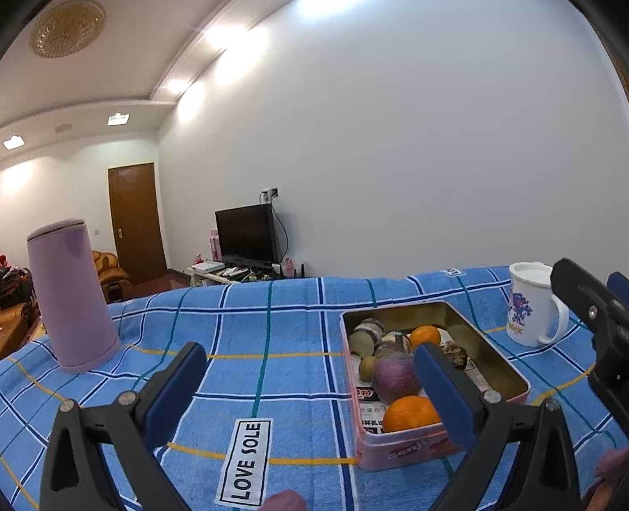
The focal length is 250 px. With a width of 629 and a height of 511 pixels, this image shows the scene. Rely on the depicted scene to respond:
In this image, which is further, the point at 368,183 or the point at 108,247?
the point at 108,247

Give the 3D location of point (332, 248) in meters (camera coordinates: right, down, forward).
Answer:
(0.117, -0.046, 1.657)

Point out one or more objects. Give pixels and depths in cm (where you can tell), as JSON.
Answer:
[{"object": "small kiwi", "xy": [368, 366]}, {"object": "pink tin", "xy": [398, 449], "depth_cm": 12.7}, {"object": "white lidded mug", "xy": [529, 304]}, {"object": "purple round root", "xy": [396, 378], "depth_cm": 19.3}, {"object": "tall lilac flask", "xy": [72, 296]}]

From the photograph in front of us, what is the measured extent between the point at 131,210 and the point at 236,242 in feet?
9.300

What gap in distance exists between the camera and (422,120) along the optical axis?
108.7 cm

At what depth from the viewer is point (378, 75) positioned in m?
1.156

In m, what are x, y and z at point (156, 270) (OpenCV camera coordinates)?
(-2.781, 0.218, 3.795)

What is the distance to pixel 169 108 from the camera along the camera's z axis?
2975mm

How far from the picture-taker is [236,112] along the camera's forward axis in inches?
79.55

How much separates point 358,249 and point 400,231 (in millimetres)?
300

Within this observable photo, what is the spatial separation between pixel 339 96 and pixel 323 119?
195 mm

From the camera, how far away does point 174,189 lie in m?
3.279

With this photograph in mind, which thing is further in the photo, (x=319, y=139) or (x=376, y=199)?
(x=319, y=139)

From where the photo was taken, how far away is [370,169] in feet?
4.492

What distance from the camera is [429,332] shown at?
269 mm

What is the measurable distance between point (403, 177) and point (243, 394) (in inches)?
51.00

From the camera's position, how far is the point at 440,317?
0.319 m

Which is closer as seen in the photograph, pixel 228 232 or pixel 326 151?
pixel 326 151
